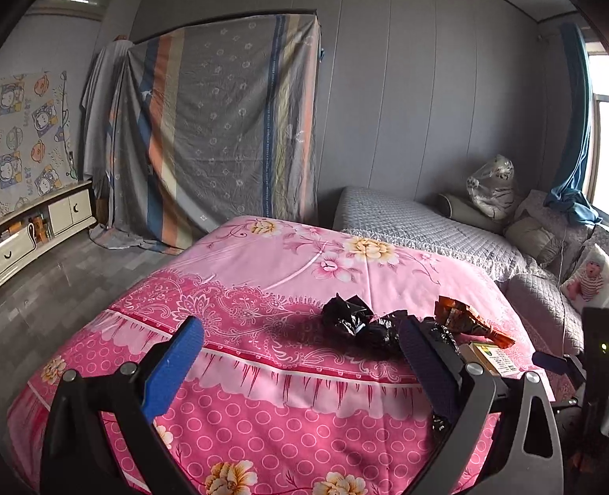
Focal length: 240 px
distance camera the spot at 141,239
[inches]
about 61.5in
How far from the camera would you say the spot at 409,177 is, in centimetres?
about 174.2cm
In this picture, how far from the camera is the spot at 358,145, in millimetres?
about 1696mm
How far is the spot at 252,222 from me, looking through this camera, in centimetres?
about 60.4cm
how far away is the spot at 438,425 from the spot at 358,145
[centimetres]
about 182.0cm
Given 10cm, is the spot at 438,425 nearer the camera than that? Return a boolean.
false
